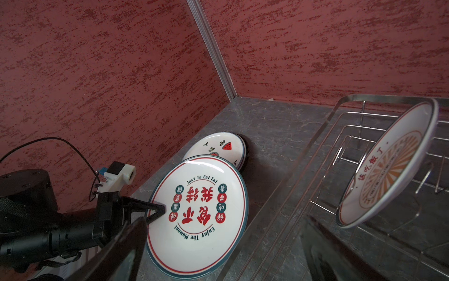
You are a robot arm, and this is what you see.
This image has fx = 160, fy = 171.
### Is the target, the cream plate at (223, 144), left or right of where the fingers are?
right

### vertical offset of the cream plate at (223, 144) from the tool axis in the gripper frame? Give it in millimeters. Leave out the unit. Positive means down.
163

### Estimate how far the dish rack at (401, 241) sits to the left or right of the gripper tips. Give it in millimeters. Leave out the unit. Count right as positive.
259

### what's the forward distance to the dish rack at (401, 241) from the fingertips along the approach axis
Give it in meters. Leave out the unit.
0.073

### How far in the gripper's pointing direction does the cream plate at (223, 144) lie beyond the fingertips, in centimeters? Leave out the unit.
38.1

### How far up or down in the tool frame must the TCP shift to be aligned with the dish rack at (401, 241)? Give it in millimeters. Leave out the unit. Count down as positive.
139

